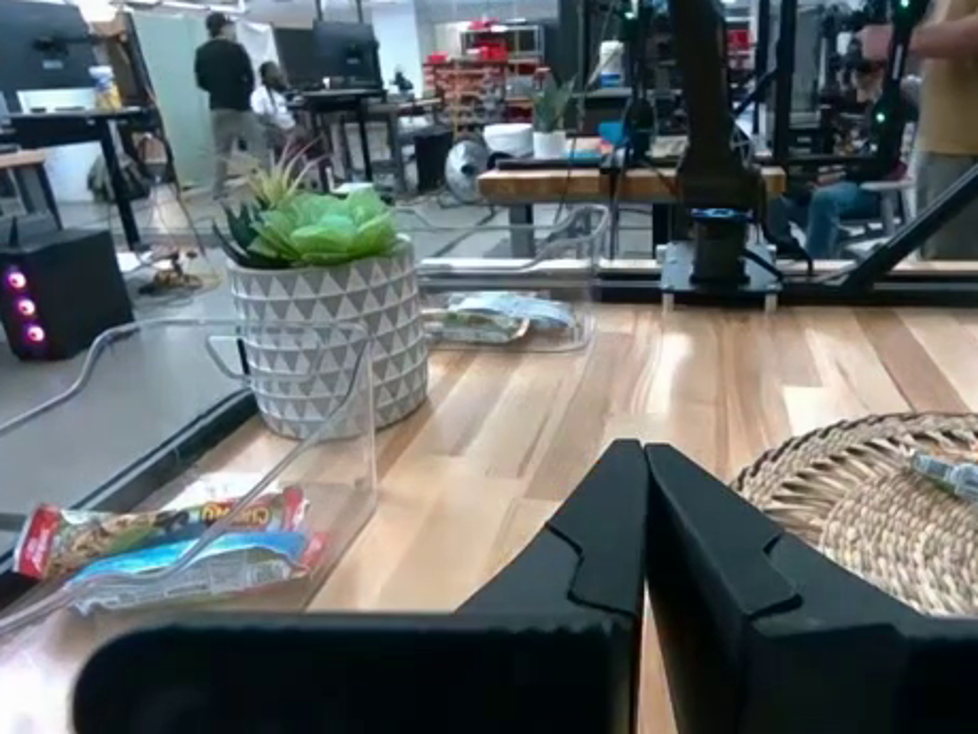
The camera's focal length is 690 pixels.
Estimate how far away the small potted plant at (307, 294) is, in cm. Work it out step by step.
Physical size ≈ 12.2 cm
Edges: (239, 310), (415, 270)
Size in pixels = √((415 − 239)² + (310 − 270)²) = 180 px
Distance = focal length × physical size / size in pixels = 690 × 12.2 / 180 = 46.8 cm
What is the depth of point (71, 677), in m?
0.30
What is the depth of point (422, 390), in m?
0.55
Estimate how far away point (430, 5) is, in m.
4.90
